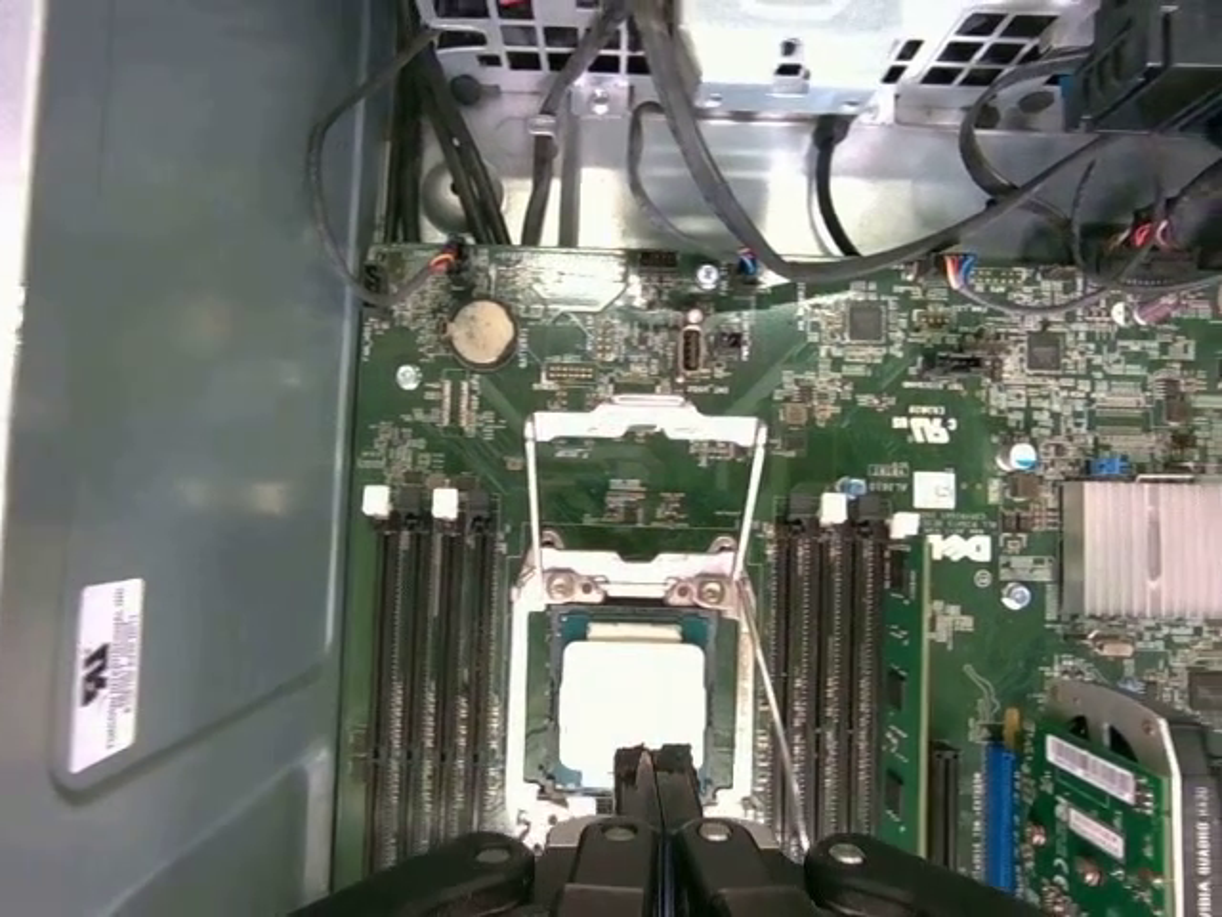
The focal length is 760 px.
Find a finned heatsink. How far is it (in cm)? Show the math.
Pixel: (1137, 543)
Opposite edges: (1142, 482), (1142, 616)
Size in the image = 616 - 482 = 134 px
Actual size: about 4.1 cm
Depth = focal length * actual size / size in the image = 760 * 4.1 / 134 = 23.3 cm
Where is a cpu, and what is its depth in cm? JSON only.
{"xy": [619, 703], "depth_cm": 22.7}
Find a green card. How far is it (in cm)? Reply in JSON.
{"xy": [1117, 801], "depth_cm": 18.0}
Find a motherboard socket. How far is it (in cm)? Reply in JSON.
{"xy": [535, 660], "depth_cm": 23.5}
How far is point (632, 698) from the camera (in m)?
0.227
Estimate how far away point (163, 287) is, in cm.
14.1
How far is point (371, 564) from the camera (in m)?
0.237
